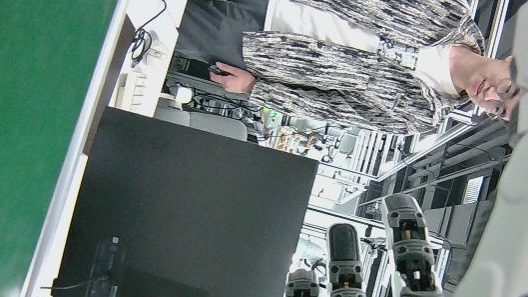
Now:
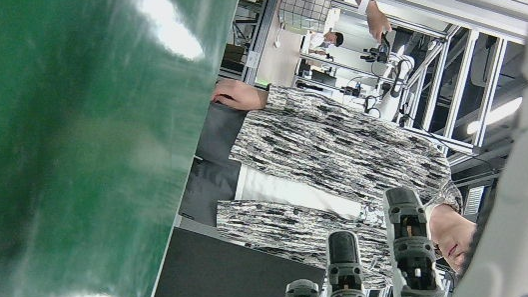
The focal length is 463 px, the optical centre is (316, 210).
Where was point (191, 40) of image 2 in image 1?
out of view
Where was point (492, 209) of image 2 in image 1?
on the gripper
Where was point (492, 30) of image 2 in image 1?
out of view
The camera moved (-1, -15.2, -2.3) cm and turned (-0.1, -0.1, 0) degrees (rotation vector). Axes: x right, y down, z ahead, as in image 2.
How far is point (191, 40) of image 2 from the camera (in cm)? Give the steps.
In image 1: out of view, so can't triangulate
Depth by eye ≈ 20.1 cm
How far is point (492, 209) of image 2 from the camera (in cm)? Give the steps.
In image 1: it moves with the camera, so can't triangulate
Depth by eye ≈ 9.1 cm
